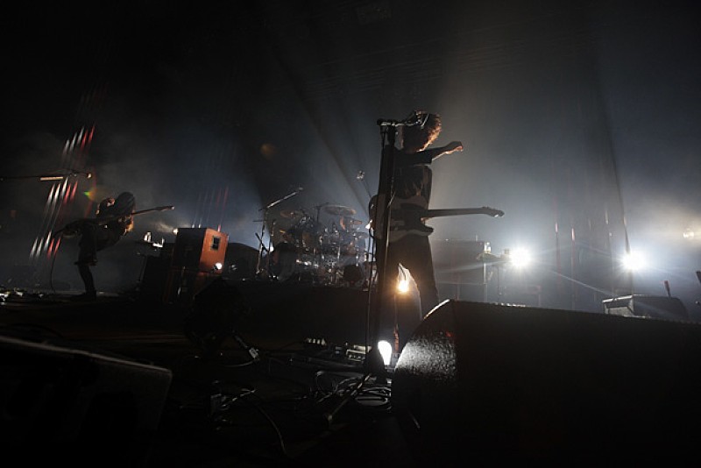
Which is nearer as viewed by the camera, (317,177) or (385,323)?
(385,323)

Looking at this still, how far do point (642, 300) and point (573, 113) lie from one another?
20.4 ft

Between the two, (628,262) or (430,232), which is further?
(628,262)

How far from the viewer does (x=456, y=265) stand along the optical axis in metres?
7.34

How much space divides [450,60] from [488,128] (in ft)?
7.77

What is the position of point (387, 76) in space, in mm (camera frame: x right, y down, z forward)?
(1122, -4739, 8109)

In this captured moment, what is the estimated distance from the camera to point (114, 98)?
7.55m

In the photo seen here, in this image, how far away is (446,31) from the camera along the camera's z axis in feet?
22.8

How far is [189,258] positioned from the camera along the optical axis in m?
5.17

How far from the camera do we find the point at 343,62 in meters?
8.09

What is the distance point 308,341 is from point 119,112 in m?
9.21

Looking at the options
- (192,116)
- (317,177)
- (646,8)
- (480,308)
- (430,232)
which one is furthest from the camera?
(317,177)

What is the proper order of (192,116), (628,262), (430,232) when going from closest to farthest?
1. (430,232)
2. (628,262)
3. (192,116)

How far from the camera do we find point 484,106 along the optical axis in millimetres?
8102

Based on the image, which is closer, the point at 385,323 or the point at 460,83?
the point at 385,323

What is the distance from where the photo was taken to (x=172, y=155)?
347 inches

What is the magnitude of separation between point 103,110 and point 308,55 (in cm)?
598

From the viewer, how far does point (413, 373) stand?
3.38 feet

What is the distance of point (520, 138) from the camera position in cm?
841

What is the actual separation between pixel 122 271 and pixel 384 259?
9.29 meters

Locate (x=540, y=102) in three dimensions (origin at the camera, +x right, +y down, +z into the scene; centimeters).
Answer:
(543, -378, 771)

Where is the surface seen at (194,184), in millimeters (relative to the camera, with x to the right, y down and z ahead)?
(-5462, -1729, 9398)

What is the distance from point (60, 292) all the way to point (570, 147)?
14.0 metres
